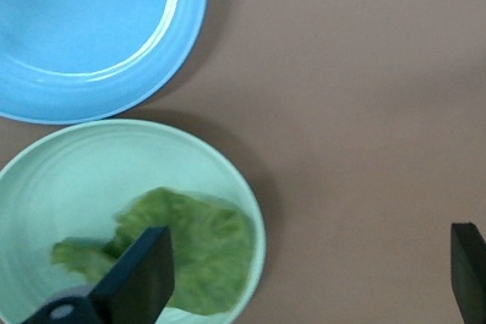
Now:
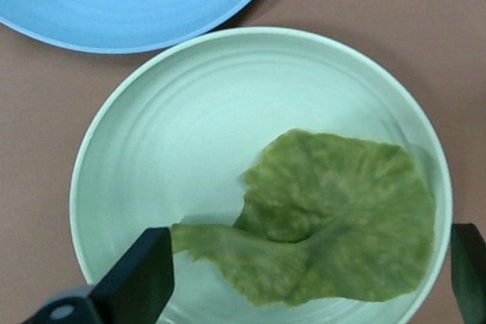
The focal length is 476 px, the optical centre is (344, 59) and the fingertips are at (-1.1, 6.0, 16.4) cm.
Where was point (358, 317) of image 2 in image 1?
out of view
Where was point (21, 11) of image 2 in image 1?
out of view
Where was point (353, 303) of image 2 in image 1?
[184, 314]
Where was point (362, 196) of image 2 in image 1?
[203, 241]
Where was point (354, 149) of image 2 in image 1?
[202, 208]
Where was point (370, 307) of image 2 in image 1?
[196, 318]
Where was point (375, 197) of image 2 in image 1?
[212, 243]
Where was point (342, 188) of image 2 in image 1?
[189, 233]
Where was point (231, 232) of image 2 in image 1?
[100, 255]
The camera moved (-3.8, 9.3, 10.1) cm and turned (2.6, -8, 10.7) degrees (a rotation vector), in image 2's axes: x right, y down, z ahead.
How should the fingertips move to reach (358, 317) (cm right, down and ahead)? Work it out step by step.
In image 1: out of view, so can't triangulate
Depth by eye ~ 26.7 cm
Right of the camera = (x - centre x) * depth / focal length = (358 - 344) * 26.7 / 476 = 0.8 cm
Down from the camera = (y - centre y) * depth / focal length = (317 - 59) * 26.7 / 476 = 14.5 cm
Offset = (right, down, depth) - fingertips = (0.8, 14.5, 26.7) - (-1.1, 6.0, 16.4) = (1.9, 8.5, 10.3) cm
Between the fingers? no
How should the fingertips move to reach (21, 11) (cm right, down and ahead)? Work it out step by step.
In image 1: out of view, so can't triangulate
Depth by eye ~ 23.2 cm
Right of the camera ~ -16.0 cm
Down from the camera ~ -2.4 cm
Offset = (right, down, depth) - fingertips = (-16.0, -2.4, 23.2) - (-1.1, 6.0, 16.4) = (-14.9, -8.4, 6.8) cm
Between the fingers? no
